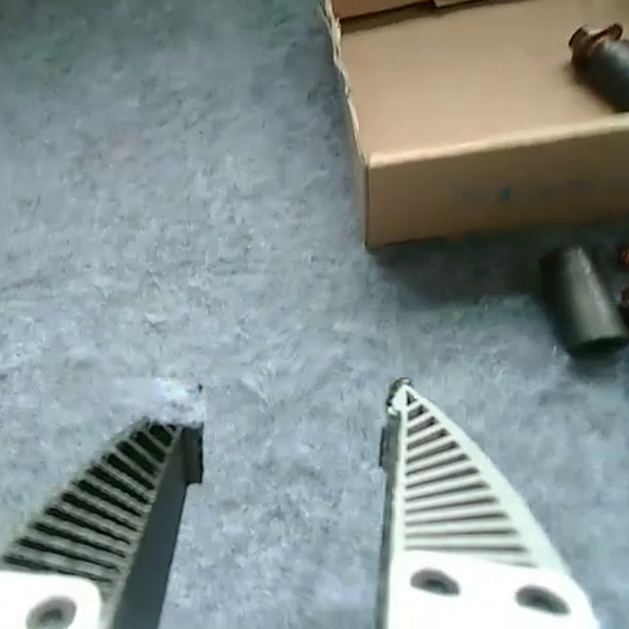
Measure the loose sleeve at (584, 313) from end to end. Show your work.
Actual size ≈ 3.7 cm
Edges: (553, 250), (604, 352)
Size in pixels = √((604 − 553)² + (352 − 250)²) = 114 px
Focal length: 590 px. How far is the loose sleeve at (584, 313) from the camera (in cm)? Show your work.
Depth = focal length × actual size / size in pixels = 590 × 3.7 / 114 = 19.1 cm
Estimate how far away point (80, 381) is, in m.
0.227
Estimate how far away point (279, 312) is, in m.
0.223
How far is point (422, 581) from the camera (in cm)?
7.7
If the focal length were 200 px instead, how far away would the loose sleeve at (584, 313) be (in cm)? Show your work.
Depth = focal length × actual size / size in pixels = 200 × 3.7 / 114 = 6.5 cm
